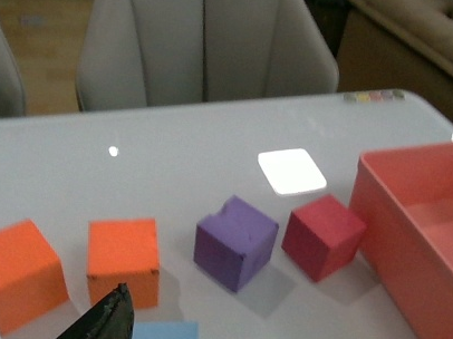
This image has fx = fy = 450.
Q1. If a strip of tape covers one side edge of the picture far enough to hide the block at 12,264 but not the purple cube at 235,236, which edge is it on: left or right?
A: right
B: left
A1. B

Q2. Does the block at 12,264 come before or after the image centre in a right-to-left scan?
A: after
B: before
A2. A

